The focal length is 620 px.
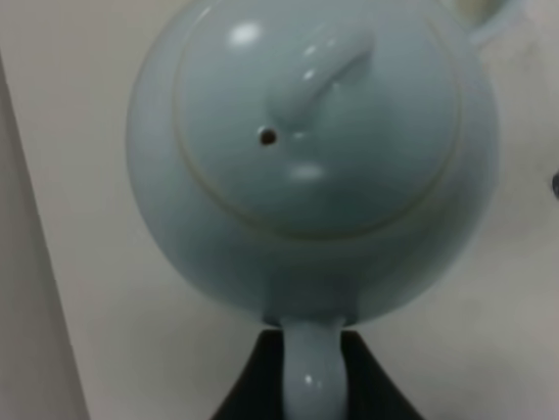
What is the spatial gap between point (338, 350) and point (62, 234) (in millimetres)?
277

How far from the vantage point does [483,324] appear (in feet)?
0.743

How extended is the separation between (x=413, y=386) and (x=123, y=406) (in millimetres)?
161

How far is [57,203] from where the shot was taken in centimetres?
35.4

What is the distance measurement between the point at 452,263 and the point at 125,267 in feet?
0.572

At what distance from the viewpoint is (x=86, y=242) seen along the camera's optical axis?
34.2cm

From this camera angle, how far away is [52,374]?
0.356 meters

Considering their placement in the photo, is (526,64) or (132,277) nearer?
(526,64)

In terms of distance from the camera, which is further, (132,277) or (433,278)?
(132,277)

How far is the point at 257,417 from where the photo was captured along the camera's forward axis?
8.9 centimetres

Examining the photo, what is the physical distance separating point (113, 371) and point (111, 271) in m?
0.052

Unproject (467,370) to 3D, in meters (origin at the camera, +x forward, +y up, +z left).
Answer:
(0.230, -0.059, -0.070)

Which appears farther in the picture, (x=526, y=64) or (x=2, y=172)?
(x=2, y=172)

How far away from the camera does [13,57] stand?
37.5 centimetres

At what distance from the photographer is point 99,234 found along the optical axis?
336 mm

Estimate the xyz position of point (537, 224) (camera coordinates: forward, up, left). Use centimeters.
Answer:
(21.7, -0.5, -9.0)

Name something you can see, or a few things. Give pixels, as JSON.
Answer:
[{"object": "teapot", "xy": [311, 127]}]

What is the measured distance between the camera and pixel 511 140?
0.221m
